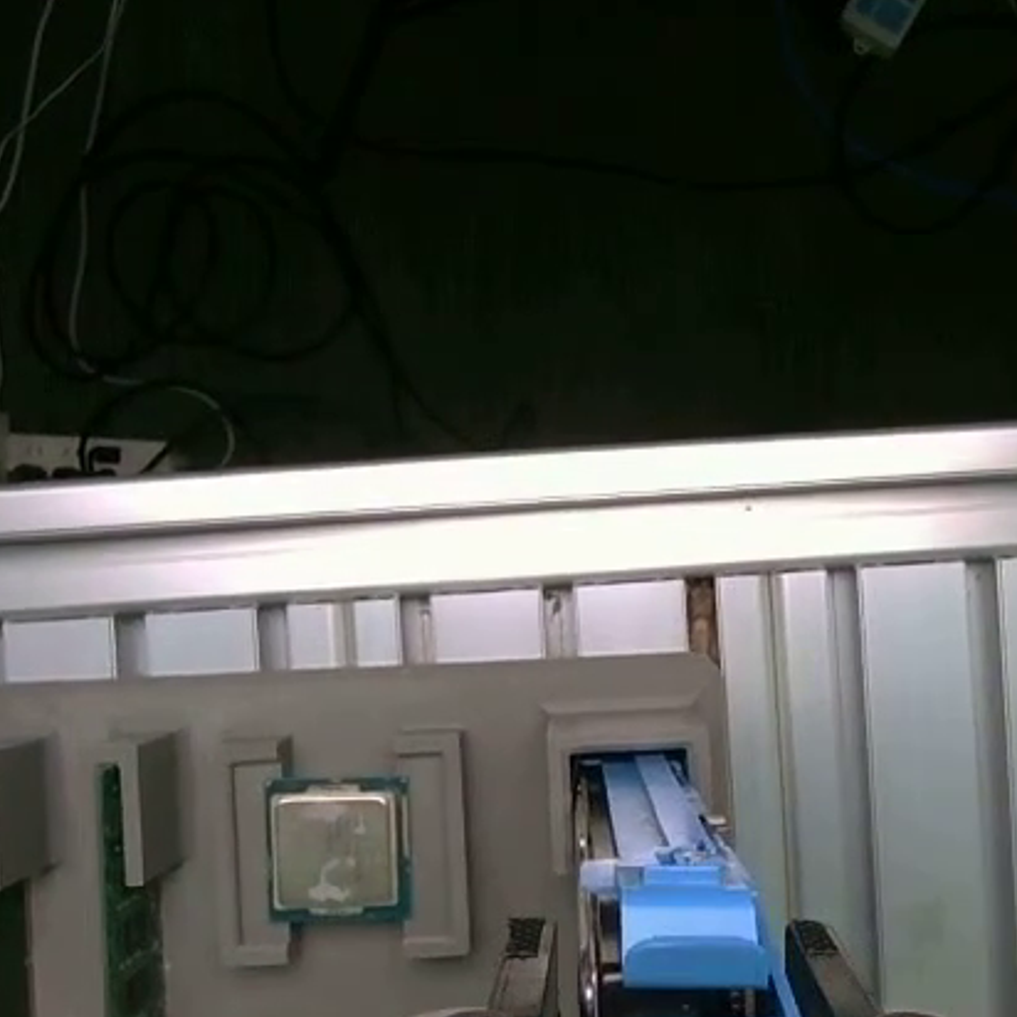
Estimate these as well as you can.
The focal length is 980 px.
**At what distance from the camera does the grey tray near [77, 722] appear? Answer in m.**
0.261 m

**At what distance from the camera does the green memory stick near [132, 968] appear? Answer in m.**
0.244 m

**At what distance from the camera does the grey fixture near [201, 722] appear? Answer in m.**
0.261 m

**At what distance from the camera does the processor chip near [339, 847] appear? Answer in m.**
0.250 m

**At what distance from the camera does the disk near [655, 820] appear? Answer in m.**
0.177 m

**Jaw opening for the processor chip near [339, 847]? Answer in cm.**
3.6 cm

